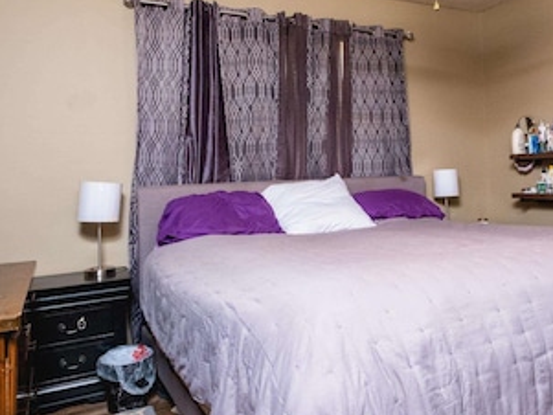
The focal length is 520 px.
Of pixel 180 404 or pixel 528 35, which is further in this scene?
pixel 528 35

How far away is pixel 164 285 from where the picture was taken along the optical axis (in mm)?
2257

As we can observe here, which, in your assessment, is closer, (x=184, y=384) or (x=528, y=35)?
(x=184, y=384)

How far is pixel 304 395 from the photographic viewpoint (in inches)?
46.2

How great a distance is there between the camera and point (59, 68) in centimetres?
321

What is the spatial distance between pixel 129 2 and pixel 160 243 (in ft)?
4.80

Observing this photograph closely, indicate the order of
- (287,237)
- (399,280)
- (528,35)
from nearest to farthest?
(399,280)
(287,237)
(528,35)

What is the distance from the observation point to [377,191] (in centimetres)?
345

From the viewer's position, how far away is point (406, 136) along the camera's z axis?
3.94 m

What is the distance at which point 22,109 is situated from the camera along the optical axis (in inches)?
124

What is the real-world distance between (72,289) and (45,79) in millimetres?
1219

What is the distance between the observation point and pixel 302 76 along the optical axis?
3.60 metres

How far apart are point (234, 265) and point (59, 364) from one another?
1328 mm

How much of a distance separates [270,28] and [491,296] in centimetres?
265

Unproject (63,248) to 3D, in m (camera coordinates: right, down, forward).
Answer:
(-1.17, 0.23, 3.24)

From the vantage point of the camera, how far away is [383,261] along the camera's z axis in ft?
5.62

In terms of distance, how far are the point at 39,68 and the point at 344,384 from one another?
2735 mm

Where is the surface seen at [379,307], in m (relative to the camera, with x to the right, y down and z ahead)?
(0.27, 0.26, 1.33)

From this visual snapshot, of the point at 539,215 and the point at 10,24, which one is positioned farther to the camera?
the point at 539,215

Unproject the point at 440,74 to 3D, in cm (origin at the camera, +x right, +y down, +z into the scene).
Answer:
(139, -112, 418)

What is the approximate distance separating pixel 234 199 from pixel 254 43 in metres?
1.13

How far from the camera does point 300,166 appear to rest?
3.60 meters

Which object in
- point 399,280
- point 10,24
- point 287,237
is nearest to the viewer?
point 399,280
